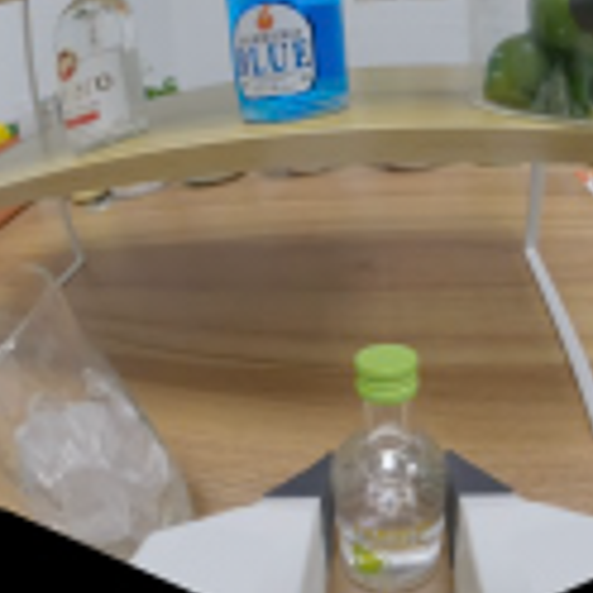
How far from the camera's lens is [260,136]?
11.5cm

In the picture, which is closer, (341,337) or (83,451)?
(83,451)

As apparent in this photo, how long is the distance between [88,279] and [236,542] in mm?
399

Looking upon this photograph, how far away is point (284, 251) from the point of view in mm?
390

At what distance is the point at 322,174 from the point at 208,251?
0.22 m

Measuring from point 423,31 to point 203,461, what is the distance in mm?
1882

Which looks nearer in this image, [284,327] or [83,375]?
[83,375]

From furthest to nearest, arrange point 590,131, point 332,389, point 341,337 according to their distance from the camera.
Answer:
point 341,337
point 332,389
point 590,131

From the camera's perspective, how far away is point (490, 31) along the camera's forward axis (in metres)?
0.10

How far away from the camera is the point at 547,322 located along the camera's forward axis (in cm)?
24.8

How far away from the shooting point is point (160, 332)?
317mm

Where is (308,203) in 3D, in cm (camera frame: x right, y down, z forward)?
(1.2, -10.7, 47.5)

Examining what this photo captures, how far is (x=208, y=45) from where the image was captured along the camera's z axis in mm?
1741

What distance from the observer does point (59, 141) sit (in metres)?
0.23

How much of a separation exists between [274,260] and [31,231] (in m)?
0.48

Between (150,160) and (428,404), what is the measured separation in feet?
0.60

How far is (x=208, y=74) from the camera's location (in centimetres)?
182.8

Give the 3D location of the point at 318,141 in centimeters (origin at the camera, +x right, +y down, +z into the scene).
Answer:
(0.5, -4.3, 11.2)

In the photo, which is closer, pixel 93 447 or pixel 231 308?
pixel 93 447

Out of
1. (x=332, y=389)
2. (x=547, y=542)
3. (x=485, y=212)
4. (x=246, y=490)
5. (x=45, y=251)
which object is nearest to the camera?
(x=547, y=542)

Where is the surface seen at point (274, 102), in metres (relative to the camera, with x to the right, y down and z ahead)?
(-0.009, -0.060, 0.121)

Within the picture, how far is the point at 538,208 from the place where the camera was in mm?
287

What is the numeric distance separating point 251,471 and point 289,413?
0.04m
